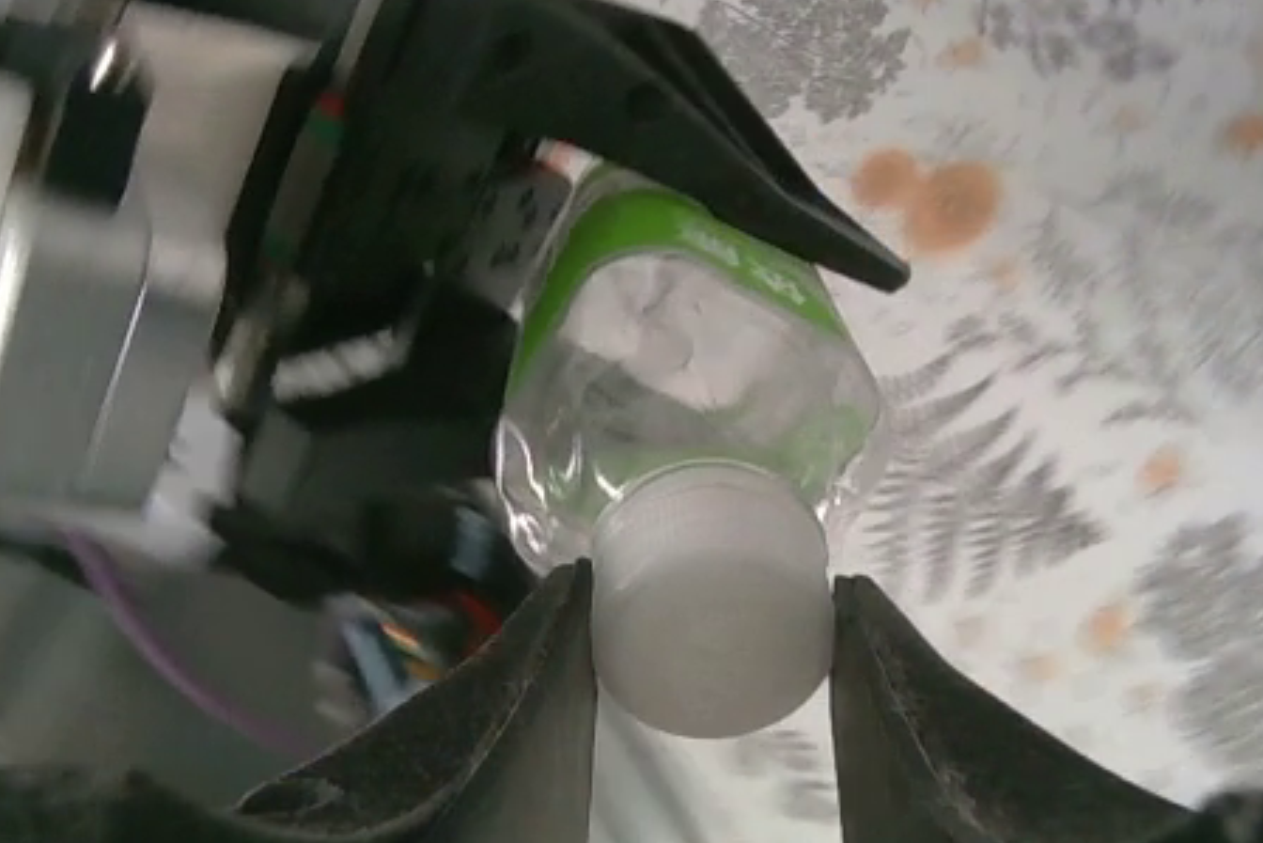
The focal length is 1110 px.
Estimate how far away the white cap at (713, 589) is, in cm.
14.6
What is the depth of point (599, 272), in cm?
18.3
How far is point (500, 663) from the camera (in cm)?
10.6
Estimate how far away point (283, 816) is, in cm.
6.8
